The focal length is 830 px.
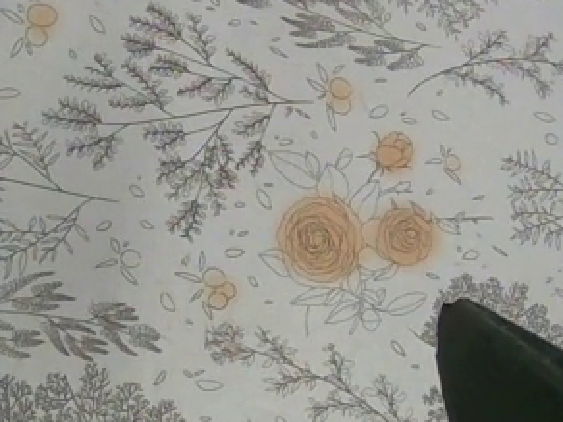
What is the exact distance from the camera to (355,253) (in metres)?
0.38

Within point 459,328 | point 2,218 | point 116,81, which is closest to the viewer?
point 459,328

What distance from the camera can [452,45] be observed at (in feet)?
1.35

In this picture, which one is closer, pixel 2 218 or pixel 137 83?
pixel 2 218

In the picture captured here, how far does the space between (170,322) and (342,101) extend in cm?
13.0

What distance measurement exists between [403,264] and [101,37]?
0.17 metres

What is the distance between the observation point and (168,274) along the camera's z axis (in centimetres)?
35.1

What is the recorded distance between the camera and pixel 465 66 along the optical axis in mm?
411

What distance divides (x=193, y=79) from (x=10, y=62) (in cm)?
8.0

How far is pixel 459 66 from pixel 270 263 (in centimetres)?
13.7

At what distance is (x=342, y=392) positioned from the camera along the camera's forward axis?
0.36m

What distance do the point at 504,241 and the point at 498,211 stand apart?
15mm

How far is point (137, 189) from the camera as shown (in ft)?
1.16

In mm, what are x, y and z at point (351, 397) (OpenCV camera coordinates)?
(30, 81, 366)

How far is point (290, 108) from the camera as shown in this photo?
38.1 cm

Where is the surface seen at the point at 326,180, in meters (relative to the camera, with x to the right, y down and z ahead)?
(0.019, -0.014, 0.380)

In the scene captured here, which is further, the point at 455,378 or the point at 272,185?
the point at 272,185

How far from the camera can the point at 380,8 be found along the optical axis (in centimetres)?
40.3

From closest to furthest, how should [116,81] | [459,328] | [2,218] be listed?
[459,328]
[2,218]
[116,81]

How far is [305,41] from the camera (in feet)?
1.28

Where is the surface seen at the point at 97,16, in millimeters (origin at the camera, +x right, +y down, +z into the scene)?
(-82, -86, 362)

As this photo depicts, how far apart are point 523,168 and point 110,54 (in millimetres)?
203

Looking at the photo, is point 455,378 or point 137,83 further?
point 137,83
